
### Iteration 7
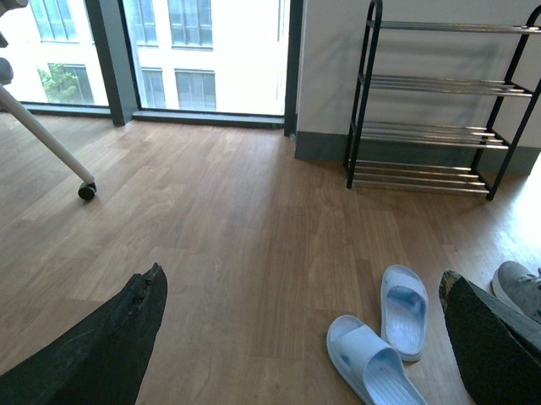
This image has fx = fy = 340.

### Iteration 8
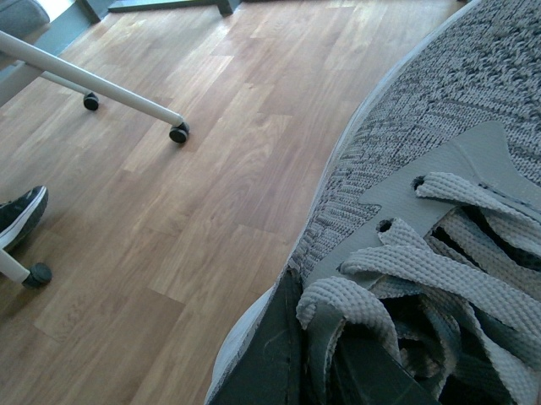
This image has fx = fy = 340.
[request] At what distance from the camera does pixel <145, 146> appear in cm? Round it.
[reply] approximately 97 centimetres
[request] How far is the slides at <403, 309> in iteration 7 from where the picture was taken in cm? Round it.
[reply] approximately 69 centimetres
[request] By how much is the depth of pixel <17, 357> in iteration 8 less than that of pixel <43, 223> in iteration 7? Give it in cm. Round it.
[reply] 27 centimetres
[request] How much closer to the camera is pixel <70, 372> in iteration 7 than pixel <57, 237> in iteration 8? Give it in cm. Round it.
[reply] 81 centimetres
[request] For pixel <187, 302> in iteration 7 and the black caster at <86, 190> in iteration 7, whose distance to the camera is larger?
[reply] the black caster at <86, 190> in iteration 7
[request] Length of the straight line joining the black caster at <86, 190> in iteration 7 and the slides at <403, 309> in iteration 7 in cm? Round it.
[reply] approximately 95 centimetres
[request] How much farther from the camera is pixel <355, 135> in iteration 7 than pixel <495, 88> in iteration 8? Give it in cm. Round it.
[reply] 98 centimetres
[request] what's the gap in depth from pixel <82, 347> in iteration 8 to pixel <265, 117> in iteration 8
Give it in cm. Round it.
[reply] approximately 22 centimetres
